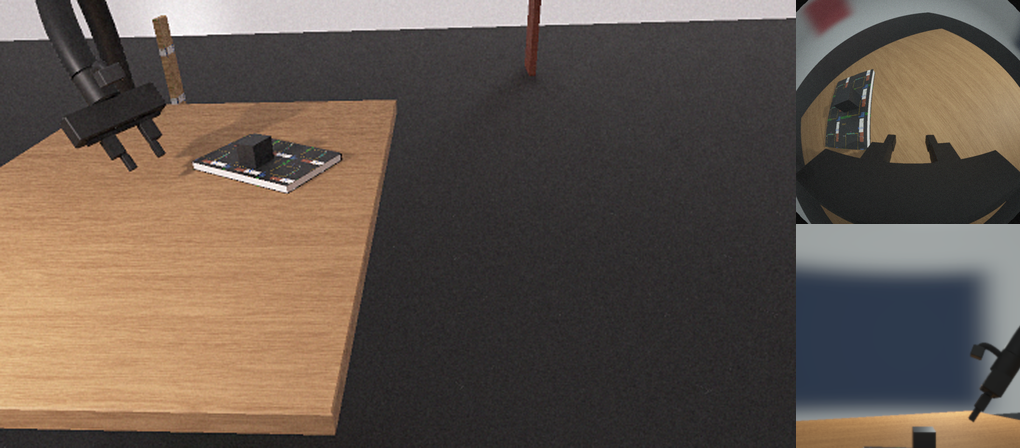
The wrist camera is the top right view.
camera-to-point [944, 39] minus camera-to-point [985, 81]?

9.7 centimeters

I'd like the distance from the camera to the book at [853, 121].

18.4 centimeters

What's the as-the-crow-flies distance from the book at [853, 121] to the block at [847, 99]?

5.2 centimeters

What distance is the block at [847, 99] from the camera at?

15.7 centimeters

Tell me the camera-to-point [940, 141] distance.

16.2 centimeters

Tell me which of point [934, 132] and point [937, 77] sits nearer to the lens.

point [934, 132]

